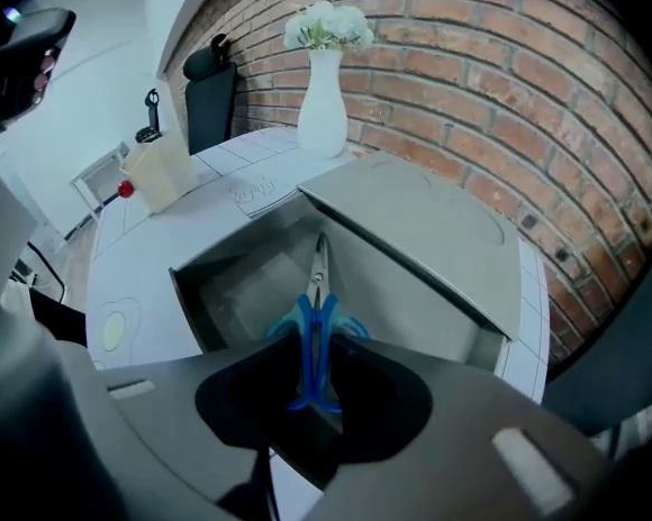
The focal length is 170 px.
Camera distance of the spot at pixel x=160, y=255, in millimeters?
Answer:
The range from the camera to the spot at pixel x=160, y=255 is 159 mm.
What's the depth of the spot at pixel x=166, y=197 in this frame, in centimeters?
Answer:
The camera sees the spot at pixel x=166, y=197 at a depth of 20 cm.
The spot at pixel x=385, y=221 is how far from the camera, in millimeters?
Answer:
The spot at pixel x=385, y=221 sits 147 mm from the camera.
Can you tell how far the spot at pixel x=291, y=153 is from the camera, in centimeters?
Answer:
From the lens, the spot at pixel x=291, y=153 is about 33 cm away.
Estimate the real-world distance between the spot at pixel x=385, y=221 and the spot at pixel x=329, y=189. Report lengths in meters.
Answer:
As the crow flies, the spot at pixel x=385, y=221 to the spot at pixel x=329, y=189 is 0.07 m.
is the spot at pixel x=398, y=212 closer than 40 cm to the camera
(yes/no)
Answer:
Yes
